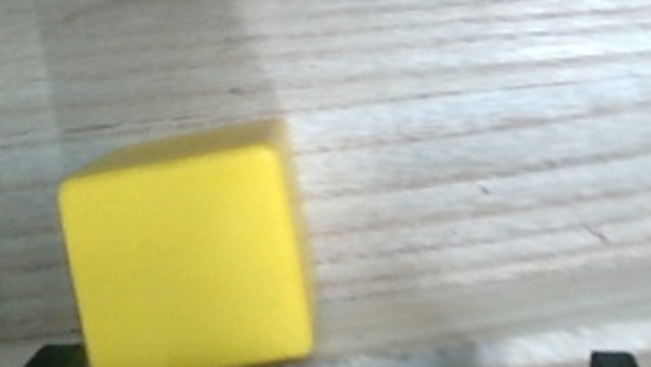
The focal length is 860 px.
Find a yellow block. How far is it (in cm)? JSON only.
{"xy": [188, 264], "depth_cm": 19.0}
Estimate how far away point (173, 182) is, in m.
0.189
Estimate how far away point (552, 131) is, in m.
0.246
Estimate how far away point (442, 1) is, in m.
0.242
